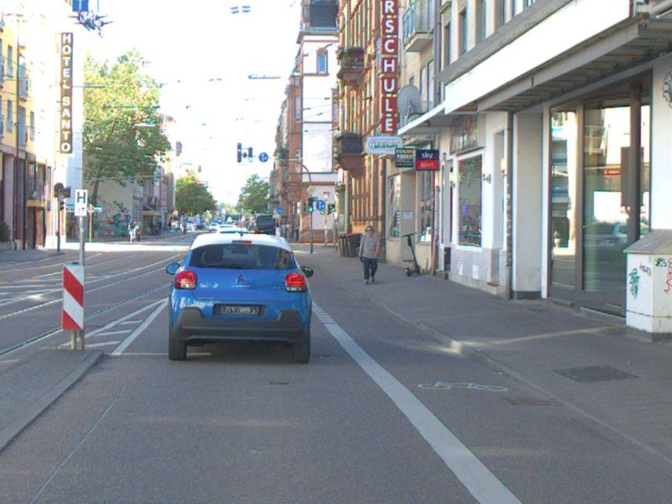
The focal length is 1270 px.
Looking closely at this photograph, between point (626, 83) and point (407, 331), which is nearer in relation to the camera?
point (626, 83)

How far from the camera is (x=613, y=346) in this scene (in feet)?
51.5

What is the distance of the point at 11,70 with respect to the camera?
66.0m

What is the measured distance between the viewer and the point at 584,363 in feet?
47.4

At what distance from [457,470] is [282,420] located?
2218 mm

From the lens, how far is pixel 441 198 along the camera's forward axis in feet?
118

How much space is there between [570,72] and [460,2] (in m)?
13.6

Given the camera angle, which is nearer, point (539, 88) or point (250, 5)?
point (539, 88)

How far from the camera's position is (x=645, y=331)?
54.9ft

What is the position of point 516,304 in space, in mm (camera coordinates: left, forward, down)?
(-3405, 24287, 937)

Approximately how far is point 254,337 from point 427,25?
81.0 ft

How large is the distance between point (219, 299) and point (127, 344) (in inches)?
118

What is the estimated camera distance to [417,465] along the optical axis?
8372mm

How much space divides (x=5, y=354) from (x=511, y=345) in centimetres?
649

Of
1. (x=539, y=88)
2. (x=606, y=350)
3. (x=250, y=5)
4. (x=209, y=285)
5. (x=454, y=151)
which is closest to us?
(x=209, y=285)

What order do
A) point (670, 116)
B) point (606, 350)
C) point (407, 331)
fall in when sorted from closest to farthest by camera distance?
point (606, 350) < point (670, 116) < point (407, 331)

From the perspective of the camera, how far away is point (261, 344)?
15.0m

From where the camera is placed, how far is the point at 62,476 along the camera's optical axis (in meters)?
7.70

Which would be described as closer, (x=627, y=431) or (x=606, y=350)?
(x=627, y=431)

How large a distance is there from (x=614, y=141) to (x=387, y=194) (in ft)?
87.9

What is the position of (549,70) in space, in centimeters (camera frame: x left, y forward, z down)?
(-301, 1810, -245)

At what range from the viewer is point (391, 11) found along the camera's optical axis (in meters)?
44.2

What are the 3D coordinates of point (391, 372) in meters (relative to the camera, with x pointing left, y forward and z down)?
(-0.60, 13.89, 1.25)
